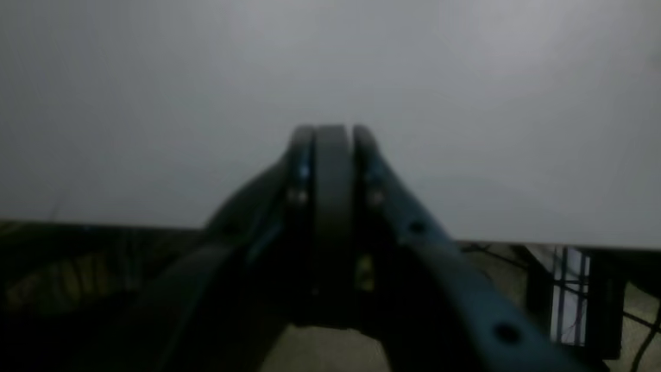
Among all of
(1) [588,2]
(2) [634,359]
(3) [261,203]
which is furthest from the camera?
(2) [634,359]

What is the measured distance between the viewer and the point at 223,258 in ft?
0.253

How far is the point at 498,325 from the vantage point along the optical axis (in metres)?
0.064

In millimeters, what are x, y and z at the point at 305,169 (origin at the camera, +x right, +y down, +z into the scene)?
(-5, -4, 103)

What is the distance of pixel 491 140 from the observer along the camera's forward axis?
0.139 m

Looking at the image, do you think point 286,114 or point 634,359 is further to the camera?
point 634,359

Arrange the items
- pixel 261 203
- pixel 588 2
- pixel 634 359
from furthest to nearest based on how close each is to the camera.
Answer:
pixel 634 359 → pixel 588 2 → pixel 261 203

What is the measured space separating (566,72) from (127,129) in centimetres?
13.3

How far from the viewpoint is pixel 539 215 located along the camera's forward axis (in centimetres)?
14.0

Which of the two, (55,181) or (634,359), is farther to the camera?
(634,359)

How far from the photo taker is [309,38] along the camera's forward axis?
13.9 cm

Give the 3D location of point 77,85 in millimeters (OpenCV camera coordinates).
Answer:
(-80, -32, 146)

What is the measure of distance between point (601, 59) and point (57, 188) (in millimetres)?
171

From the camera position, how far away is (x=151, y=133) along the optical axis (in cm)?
14.7

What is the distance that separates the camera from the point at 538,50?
134mm

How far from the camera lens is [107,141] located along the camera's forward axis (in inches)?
5.83

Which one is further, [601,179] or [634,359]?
[634,359]

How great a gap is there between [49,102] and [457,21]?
12.8 centimetres

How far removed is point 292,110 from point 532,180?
0.075 meters

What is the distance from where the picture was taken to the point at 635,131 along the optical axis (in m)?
0.135

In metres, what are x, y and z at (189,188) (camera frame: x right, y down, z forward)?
(-0.045, 0.001, 0.148)

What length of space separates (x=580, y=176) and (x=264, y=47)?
0.101m

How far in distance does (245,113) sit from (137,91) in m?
0.035
